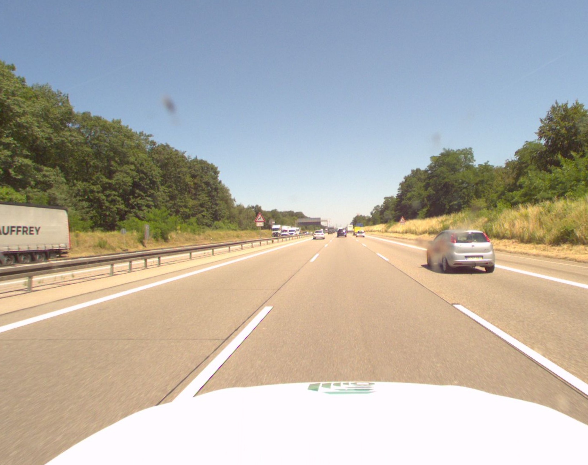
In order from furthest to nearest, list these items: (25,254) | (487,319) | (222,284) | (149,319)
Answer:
(25,254) → (222,284) → (149,319) → (487,319)

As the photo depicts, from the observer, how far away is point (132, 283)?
12.8m

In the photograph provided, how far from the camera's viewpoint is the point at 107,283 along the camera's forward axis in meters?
13.2

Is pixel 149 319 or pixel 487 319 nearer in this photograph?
pixel 487 319

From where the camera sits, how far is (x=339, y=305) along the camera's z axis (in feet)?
26.8

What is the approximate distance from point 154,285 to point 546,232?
21622 millimetres

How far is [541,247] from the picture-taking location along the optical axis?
2171 centimetres

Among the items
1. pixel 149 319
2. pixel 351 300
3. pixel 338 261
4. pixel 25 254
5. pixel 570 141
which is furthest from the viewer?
pixel 570 141

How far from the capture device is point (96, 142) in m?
74.9

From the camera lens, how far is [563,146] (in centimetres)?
5206

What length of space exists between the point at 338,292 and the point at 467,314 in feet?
11.6

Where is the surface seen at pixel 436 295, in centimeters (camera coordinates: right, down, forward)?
(318, 139, 884)

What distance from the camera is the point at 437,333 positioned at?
5709mm

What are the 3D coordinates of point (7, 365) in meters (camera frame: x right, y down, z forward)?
(-3.20, 1.49, 5.08)

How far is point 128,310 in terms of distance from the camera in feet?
27.4

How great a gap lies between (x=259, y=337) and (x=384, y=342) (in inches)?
71.4

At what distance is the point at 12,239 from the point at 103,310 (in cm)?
2285

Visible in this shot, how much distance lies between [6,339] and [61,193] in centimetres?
5852

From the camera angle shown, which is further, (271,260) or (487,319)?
(271,260)

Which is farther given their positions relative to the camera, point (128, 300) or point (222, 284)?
point (222, 284)

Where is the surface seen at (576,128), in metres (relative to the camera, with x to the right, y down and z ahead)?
(36.85, -13.33, 49.72)

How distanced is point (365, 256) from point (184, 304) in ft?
49.9

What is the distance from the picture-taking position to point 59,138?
6763 cm
